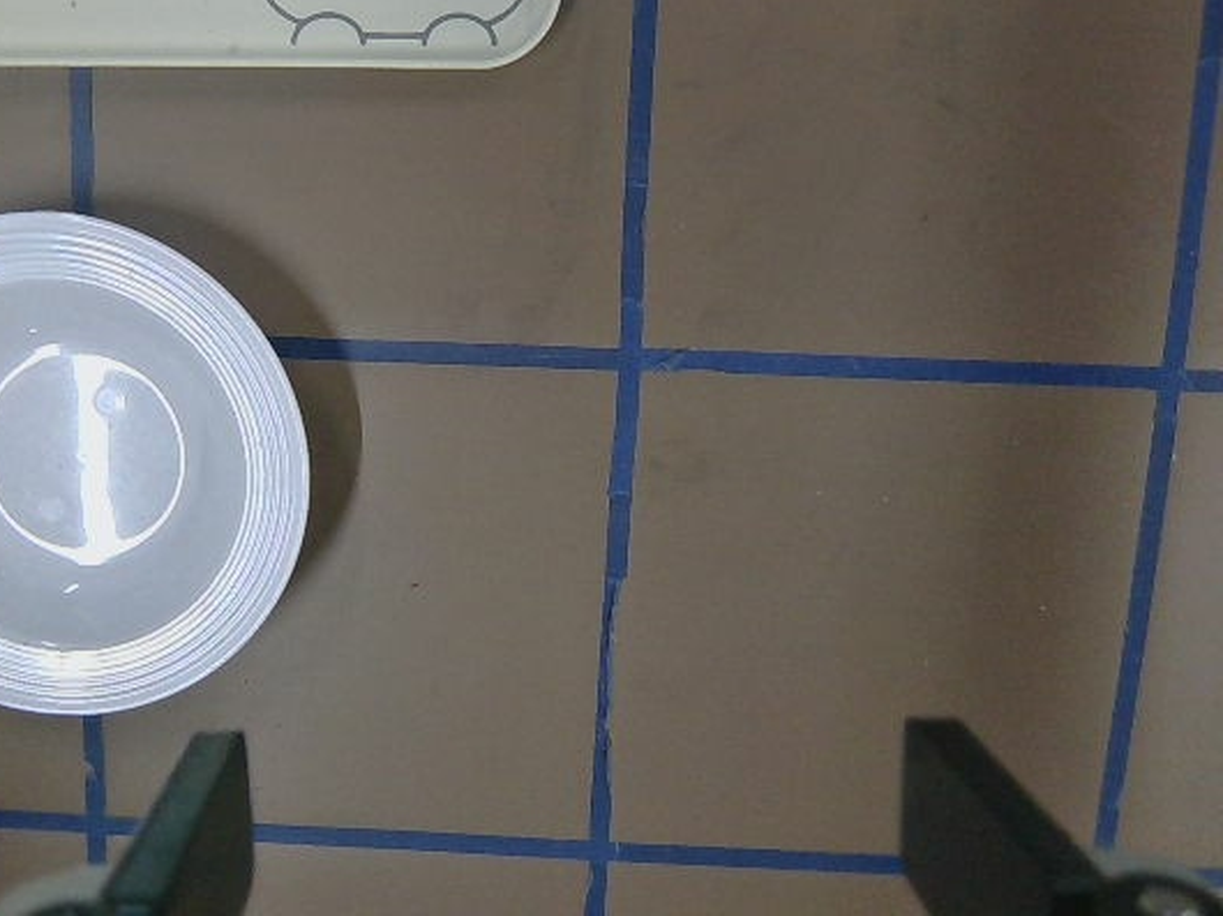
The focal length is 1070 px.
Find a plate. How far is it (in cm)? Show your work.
Location: (56, 464)
Edge pixels: (55, 213), (55, 711)
Size in the image = 711 - 213 = 498 px
Physical size ~ 22.3 cm
Distance = focal length * physical size / size in the image = 1070 * 22.3 / 498 = 47.9 cm
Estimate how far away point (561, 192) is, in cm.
46.8
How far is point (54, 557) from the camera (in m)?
0.49
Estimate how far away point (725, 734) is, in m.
0.51
